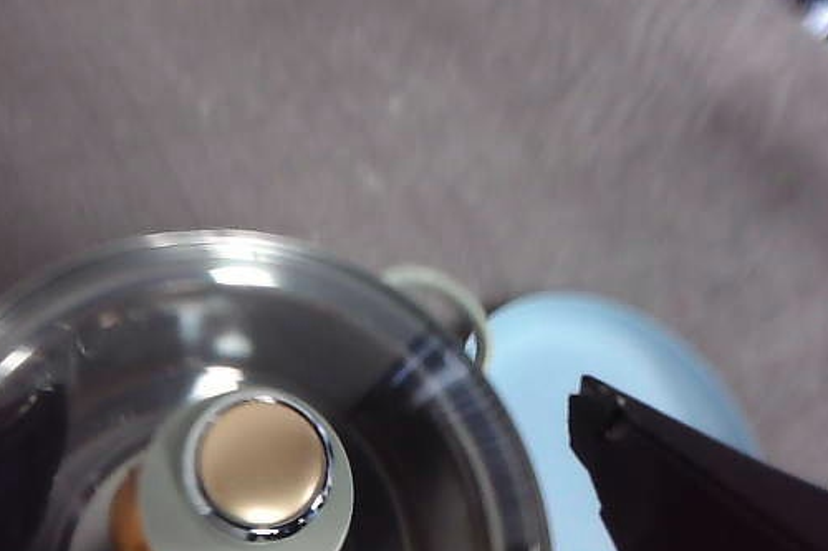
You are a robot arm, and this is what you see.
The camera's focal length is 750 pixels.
Q1. Measure the sideways offset of the lid at 153,326 from the jaws. In centimetres, please.
A1. 7.1 left

Q2. Is the lid at 153,326 still farther away than 36 centimetres along the line the tool tip is pointing? Write 1 for yes and 0 for no.
A2. 0

